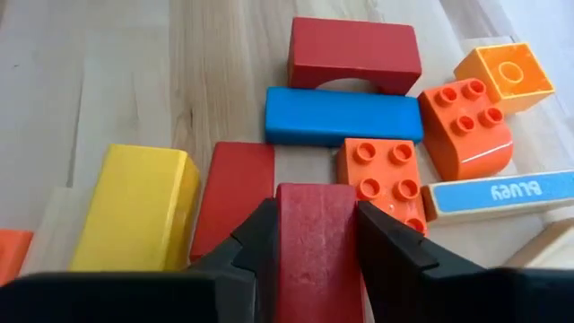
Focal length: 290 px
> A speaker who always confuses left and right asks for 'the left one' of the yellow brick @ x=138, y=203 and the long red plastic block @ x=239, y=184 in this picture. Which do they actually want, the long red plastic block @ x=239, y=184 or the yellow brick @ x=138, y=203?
the long red plastic block
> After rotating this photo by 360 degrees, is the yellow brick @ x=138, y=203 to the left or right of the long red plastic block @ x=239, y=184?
left
